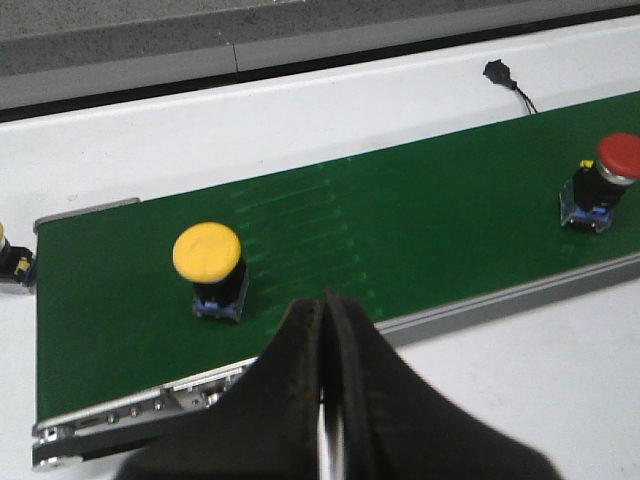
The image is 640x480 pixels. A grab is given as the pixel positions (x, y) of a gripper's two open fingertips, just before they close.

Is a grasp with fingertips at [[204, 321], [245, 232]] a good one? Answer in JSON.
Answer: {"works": true}

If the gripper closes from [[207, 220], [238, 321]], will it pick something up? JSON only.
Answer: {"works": true}

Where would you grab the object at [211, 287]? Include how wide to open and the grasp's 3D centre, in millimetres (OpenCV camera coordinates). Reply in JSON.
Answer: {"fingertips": [[168, 266], [259, 278]], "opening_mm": 59, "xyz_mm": [-68, 35, 314]}

